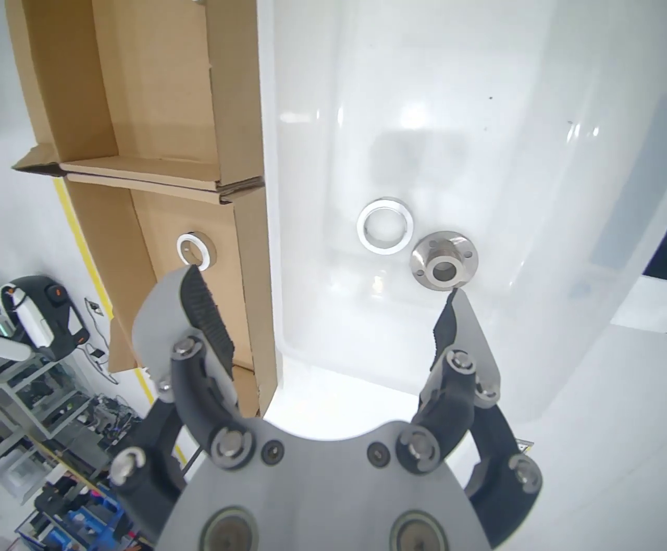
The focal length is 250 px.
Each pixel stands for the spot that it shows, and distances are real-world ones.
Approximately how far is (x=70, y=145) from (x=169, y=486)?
352mm

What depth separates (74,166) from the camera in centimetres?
23.1

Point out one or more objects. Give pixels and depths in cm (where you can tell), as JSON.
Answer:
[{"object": "clear plastic tray", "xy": [521, 157]}, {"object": "silver ring", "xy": [386, 228]}, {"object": "flanged metal bushing", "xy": [445, 261], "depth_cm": 20.2}]

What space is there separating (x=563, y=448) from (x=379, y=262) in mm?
351

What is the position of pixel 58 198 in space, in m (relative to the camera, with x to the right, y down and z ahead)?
(-1.646, -0.497, 1.419)

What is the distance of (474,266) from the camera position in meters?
0.21

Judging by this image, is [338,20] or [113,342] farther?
[113,342]

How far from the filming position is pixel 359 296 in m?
0.27

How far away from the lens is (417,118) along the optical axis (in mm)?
183

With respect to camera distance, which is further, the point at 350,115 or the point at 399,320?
the point at 399,320

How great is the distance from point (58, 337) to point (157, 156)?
2583 mm

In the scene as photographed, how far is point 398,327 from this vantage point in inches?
10.88

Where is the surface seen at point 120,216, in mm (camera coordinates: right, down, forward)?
(-265, -80, 311)

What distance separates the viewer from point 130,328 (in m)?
0.37

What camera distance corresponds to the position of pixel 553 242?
191mm

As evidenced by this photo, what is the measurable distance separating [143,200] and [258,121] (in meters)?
0.20

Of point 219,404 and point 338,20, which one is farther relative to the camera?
point 338,20

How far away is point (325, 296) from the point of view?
0.29m
